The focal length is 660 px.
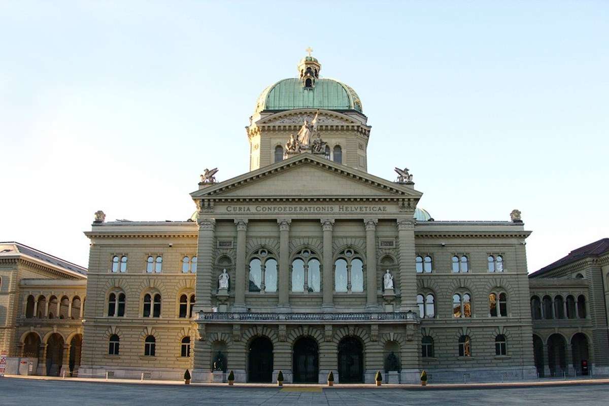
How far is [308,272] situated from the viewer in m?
60.0

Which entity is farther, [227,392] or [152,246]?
[152,246]

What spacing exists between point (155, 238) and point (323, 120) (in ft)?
73.5

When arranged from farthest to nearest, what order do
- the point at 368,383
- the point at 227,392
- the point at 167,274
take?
the point at 167,274 > the point at 368,383 > the point at 227,392

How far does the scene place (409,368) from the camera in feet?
185

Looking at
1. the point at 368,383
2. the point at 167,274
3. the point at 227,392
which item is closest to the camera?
the point at 227,392

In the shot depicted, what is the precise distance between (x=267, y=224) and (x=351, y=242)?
7911 millimetres

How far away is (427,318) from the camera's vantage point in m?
65.5

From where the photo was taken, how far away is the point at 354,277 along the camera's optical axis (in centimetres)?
6000

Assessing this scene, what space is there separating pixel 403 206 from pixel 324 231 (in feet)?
24.9

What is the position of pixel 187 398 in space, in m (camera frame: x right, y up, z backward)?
(-6.73, -11.23, -37.94)

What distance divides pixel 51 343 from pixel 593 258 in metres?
60.5

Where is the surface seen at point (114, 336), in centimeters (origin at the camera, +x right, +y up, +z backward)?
(-1899, -1331, -6588)

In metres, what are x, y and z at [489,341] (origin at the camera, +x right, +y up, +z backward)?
(18.20, -13.66, -64.88)

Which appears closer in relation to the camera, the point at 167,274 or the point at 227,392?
the point at 227,392

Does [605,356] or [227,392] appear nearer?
[227,392]

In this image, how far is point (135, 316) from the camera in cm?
6581

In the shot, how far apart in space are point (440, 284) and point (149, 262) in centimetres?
2948

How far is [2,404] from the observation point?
30641 millimetres

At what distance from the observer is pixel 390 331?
5712 cm

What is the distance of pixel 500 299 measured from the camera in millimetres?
66500

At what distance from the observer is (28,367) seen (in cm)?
6456

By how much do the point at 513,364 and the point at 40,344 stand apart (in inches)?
1943
